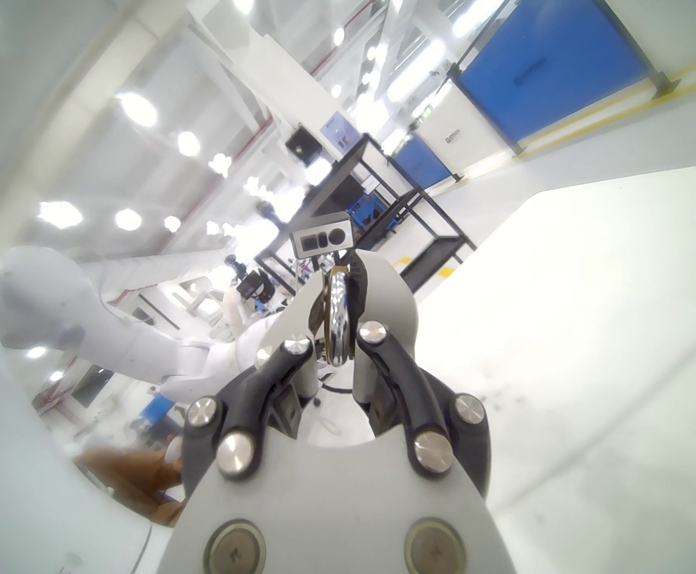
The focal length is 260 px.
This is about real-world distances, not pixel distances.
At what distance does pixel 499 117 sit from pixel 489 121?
0.126m

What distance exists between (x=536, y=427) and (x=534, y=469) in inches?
1.56

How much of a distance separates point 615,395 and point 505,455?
4.39 inches

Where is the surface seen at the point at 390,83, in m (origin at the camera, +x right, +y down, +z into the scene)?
(0.894, -3.617, 4.746)

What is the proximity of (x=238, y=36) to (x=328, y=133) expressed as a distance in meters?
1.141

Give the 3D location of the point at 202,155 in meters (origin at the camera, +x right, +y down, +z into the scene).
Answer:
(-2.002, -1.744, 3.649)

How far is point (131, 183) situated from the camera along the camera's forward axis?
118.30 inches

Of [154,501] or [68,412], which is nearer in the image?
[154,501]

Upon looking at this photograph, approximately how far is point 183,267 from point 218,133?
2.469 meters

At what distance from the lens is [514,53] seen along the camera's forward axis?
6.740ft

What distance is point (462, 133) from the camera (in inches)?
129.96

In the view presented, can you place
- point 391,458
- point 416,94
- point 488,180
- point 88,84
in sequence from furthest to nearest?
point 416,94 → point 488,180 → point 88,84 → point 391,458

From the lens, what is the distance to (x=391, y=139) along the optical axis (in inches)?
198.81

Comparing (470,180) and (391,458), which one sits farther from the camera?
(470,180)

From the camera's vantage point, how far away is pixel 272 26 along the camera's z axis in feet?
8.980

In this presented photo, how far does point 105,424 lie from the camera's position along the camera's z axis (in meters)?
3.699

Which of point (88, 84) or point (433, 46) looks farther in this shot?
point (433, 46)

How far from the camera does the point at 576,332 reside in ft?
0.914

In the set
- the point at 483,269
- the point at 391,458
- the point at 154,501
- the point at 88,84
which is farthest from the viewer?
the point at 88,84

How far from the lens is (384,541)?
48mm

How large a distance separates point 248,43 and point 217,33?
0.393m

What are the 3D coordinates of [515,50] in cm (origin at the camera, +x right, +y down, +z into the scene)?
(144.5, -190.6, 202.5)

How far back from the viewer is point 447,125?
338.4 centimetres
